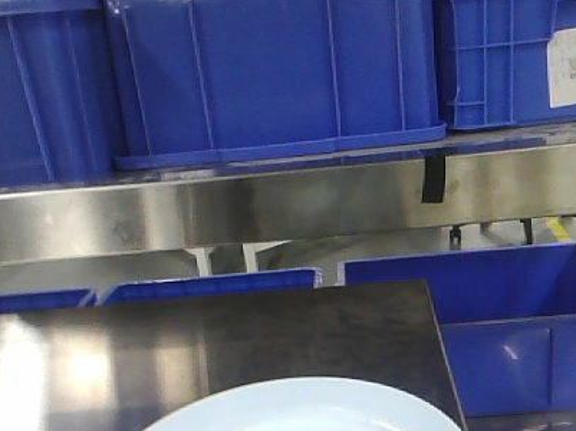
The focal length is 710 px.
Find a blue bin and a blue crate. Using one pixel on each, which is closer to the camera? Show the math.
Blue bin: pixel (303, 63), depth ~ 73.2 cm
Blue crate: pixel (539, 322), depth ~ 106.8 cm
Comparison: 73.2 < 106.8
Closer: blue bin
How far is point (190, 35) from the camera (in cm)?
72.6
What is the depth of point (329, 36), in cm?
72.3
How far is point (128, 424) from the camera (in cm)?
44.3
